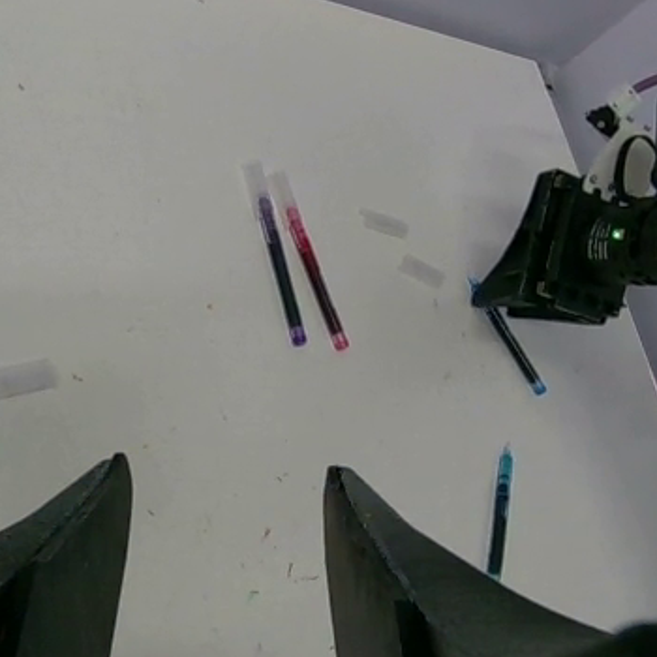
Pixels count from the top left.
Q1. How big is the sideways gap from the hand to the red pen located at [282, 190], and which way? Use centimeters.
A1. Right 2.0cm

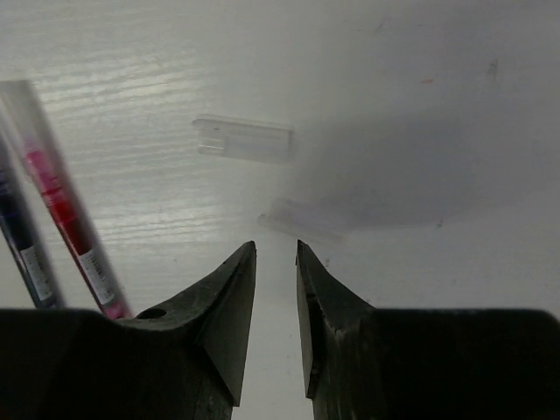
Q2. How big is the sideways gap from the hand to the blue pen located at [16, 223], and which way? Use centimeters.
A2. Left 12.6cm

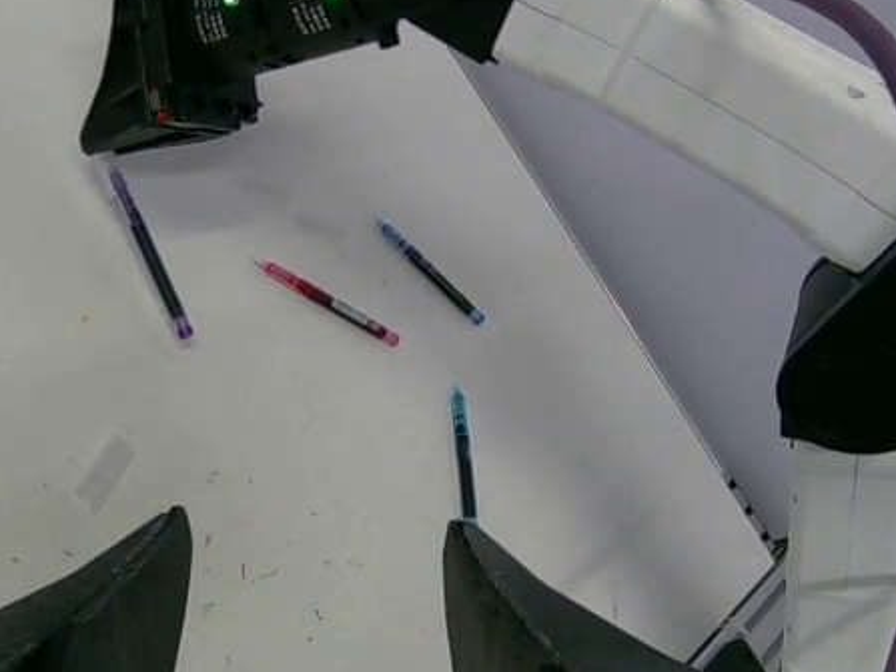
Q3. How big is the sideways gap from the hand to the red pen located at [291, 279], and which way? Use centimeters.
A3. Left 3.9cm

